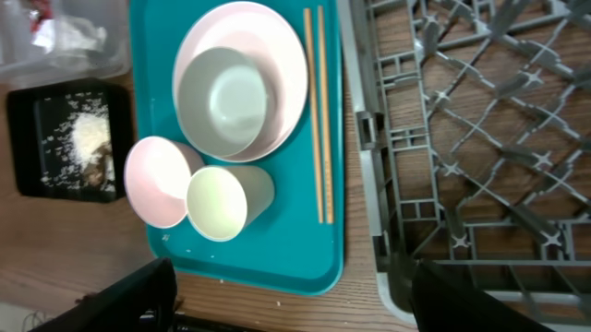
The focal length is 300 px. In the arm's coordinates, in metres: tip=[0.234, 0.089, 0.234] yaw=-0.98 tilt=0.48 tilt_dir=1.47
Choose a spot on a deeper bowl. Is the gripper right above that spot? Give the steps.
Deeper bowl: pixel (224, 102)
Where the gripper would land: (365, 188)
Error right in the picture ~ -0.191 m
Error up in the picture ~ 0.075 m
Picture right, in the arm's axes = (cos(yaw), sin(yaw)) = (cos(-0.98), sin(-0.98)) = (0.557, -0.830)
Picture up, in the arm's axes = (-sin(yaw), cos(yaw)) = (0.830, 0.557)
Move = error right * picture right + error up * picture up = -0.191 * (0.557, -0.830) + 0.075 * (0.830, 0.557) = (-0.044, 0.200) m
Goal = tip + move = (0.234, 0.089) + (-0.044, 0.200) = (0.190, 0.289) m
Distance to move = sqrt((-0.044)**2 + 0.200**2) = 0.205 m
Lined up (within 0.02 m)? 0.205 >= 0.02, so no
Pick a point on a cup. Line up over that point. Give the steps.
Cup: pixel (231, 192)
Where the gripper would land: (365, 188)
Error right in the picture ~ -0.148 m
Error up in the picture ~ -0.025 m
Picture right, in the arm's axes = (cos(yaw), sin(yaw)) = (cos(-0.98), sin(-0.98)) = (0.557, -0.830)
Picture up, in the arm's axes = (-sin(yaw), cos(yaw)) = (0.830, 0.557)
Move = error right * picture right + error up * picture up = -0.148 * (0.557, -0.830) + (-0.025) * (0.830, 0.557) = (-0.103, 0.109) m
Goal = tip + move = (0.234, 0.089) + (-0.103, 0.109) = (0.131, 0.198) m
Distance to move = sqrt((-0.103)**2 + 0.109**2) = 0.150 m
Lined up to begin with (within 0.02 m)? 0.150 >= 0.02, so no
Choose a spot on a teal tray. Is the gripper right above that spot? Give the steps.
Teal tray: pixel (283, 256)
Where the gripper would land: (365, 188)
Error right in the picture ~ -0.112 m
Error up in the picture ~ -0.116 m
Picture right, in the arm's axes = (cos(yaw), sin(yaw)) = (cos(-0.98), sin(-0.98)) = (0.557, -0.830)
Picture up, in the arm's axes = (-sin(yaw), cos(yaw)) = (0.830, 0.557)
Move = error right * picture right + error up * picture up = -0.112 * (0.557, -0.830) + (-0.116) * (0.830, 0.557) = (-0.159, 0.028) m
Goal = tip + move = (0.234, 0.089) + (-0.159, 0.028) = (0.075, 0.117) m
Distance to move = sqrt((-0.159)**2 + 0.028**2) = 0.161 m
Lined up (within 0.02 m)? 0.161 >= 0.02, so no
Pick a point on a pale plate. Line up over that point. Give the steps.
Pale plate: pixel (243, 27)
Where the gripper would land: (365, 188)
Error right in the picture ~ -0.161 m
Error up in the picture ~ 0.162 m
Picture right, in the arm's axes = (cos(yaw), sin(yaw)) = (cos(-0.98), sin(-0.98)) = (0.557, -0.830)
Picture up, in the arm's axes = (-sin(yaw), cos(yaw)) = (0.830, 0.557)
Move = error right * picture right + error up * picture up = -0.161 * (0.557, -0.830) + 0.162 * (0.830, 0.557) = (0.045, 0.224) m
Goal = tip + move = (0.234, 0.089) + (0.045, 0.224) = (0.279, 0.313) m
Distance to move = sqrt(0.045**2 + 0.224**2) = 0.228 m
Lined up to begin with (within 0.02 m)? 0.228 >= 0.02, so no
